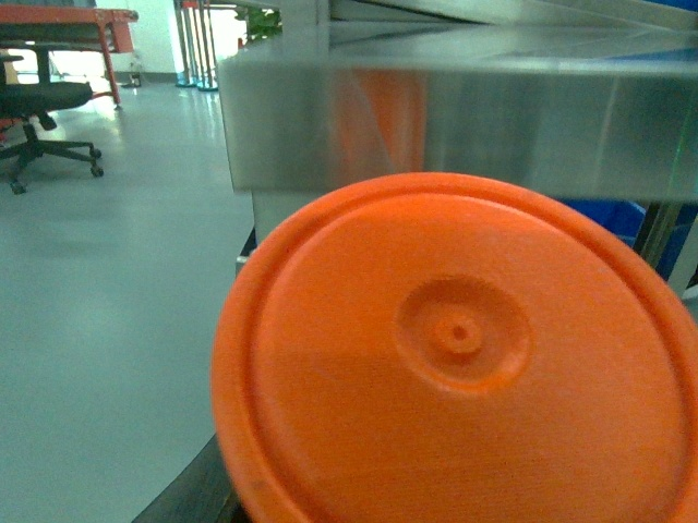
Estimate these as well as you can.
the orange disc at 458,361 distance from lens	7 centimetres
the spot at pixel 442,364 depth (from camera)	7 centimetres
the spot at pixel 203,462 range from camera	7 centimetres
the spot at pixel 296,244 observed depth	7 centimetres
the spot at pixel 450,363 compared to the spot at pixel 351,19, nearer	The spot at pixel 450,363
distance from camera to the spot at pixel 421,327	7 centimetres
